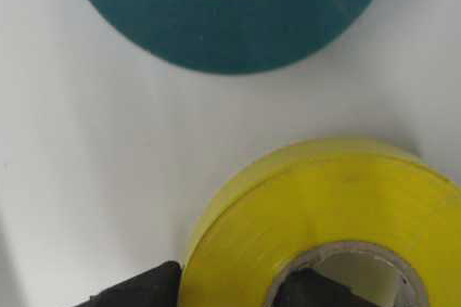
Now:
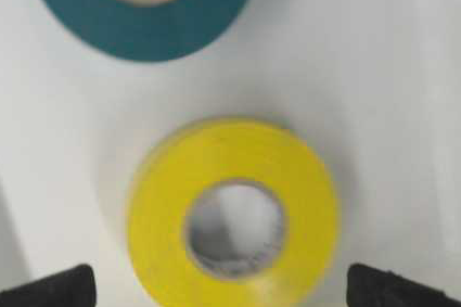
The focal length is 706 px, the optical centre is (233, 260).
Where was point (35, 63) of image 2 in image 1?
[54, 71]
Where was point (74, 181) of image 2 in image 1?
[104, 236]
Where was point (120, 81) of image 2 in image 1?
[175, 100]
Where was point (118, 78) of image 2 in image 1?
[172, 95]
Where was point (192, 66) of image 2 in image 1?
[278, 81]
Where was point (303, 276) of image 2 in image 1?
out of view
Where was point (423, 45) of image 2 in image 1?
out of view
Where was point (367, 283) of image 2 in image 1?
on the gripper
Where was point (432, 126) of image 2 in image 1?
out of view
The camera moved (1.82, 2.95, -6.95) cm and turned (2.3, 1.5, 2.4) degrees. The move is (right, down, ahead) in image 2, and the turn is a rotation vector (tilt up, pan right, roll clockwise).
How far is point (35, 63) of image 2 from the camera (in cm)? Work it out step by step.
In image 1: (54, 71)
Lens distortion: small
Without the rotation = (54, 71) rotated by (-2.3, -1.5, -2.4) degrees = (29, 108)
Shift in y = 108 − 63 = 45 px
Pixels from centre = 108 − 260 = -152 px
Depth = (focal length × move down − pixels from centre × move ahead) / shift = (706 × 2.95 − (-152) × (-6.95)) / 45 = (2082.7 − 1056.4) / 45 = 1026.3 / 45 = 22.8 cm
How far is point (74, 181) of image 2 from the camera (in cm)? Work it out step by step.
In image 1: (104, 236)
Lens distortion: small
Without the rotation = (104, 236) rotated by (-2.3, -1.5, -2.4) degrees = (85, 270)
Shift in y = 270 − 181 = 89 px
Pixels from centre = 270 − 260 = 10 px
Depth = (focal length × move down − pixels from centre × move ahead) / shift = (706 × 2.95 − 10 × (-6.95)) / 89 = (2082.7 − (-69.5)) / 89 = 2152.2 / 89 = 24.2 cm
